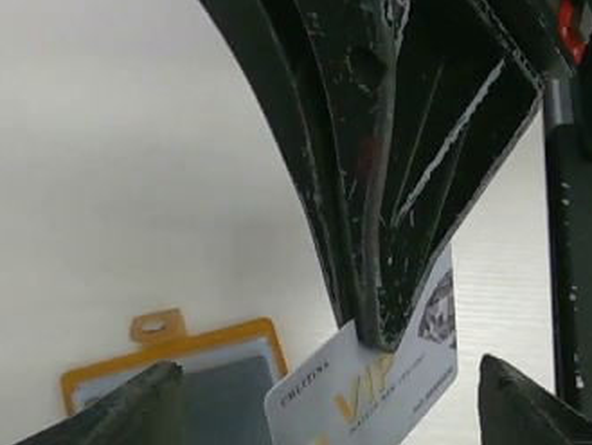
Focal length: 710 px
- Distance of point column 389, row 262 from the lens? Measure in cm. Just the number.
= 17.3
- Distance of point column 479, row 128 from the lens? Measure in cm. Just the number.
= 18.2
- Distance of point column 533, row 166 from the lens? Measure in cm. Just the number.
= 39.7
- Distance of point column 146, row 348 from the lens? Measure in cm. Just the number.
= 33.6
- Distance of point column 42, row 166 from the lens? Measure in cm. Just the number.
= 36.9
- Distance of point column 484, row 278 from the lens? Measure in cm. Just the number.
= 36.8
